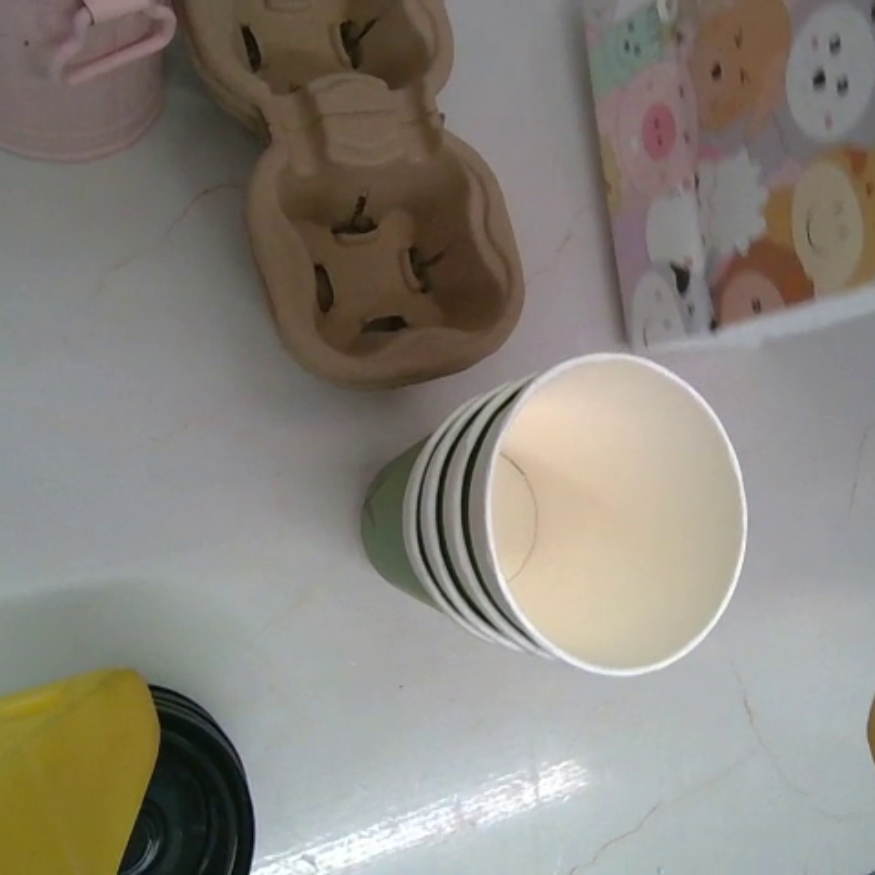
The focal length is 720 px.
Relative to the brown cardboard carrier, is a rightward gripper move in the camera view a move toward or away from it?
Away from.
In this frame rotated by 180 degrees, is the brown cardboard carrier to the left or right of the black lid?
Left.
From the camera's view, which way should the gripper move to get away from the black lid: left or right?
Right.
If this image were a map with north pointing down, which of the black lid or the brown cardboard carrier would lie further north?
The black lid.
